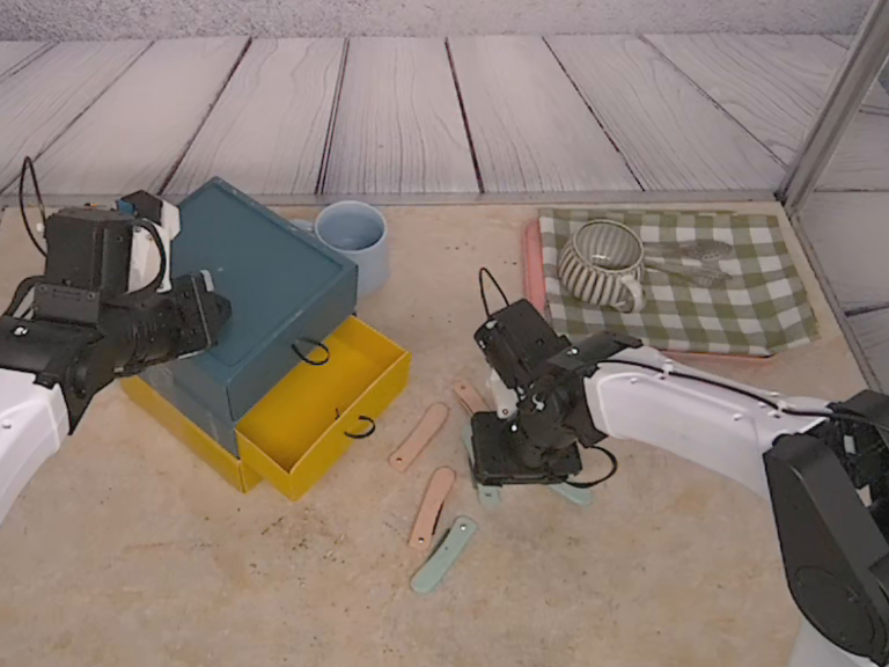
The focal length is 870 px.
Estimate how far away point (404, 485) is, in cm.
95.3
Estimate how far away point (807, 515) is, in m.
0.484
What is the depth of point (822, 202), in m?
1.219
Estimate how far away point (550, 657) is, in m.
0.840
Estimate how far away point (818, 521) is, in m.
0.485
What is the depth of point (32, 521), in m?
0.928
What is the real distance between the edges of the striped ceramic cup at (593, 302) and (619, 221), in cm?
12.1
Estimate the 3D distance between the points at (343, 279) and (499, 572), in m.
0.342
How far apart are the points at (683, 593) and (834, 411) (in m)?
0.427
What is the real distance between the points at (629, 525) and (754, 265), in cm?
41.8
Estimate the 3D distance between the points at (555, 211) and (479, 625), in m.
0.570
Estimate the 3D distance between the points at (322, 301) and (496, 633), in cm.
36.7
